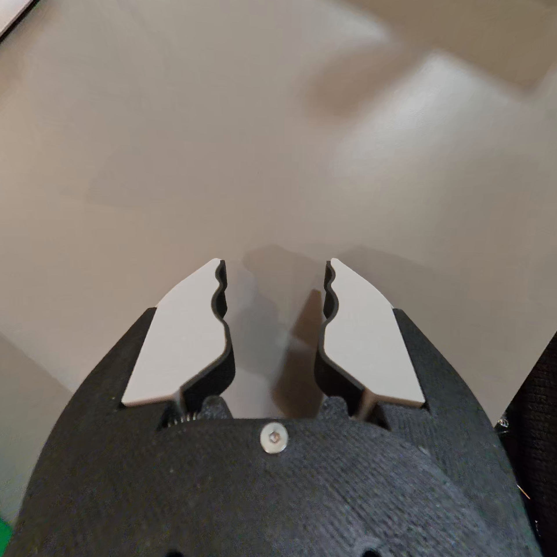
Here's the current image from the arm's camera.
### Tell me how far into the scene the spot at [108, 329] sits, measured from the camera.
around 6.4 inches

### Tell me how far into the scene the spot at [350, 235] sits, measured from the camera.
around 6.3 inches

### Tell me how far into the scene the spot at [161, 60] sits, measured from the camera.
around 7.3 inches

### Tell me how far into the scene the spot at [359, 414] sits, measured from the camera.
around 2.6 inches

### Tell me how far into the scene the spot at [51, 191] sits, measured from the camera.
around 7.0 inches

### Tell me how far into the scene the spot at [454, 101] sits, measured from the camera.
around 6.5 inches

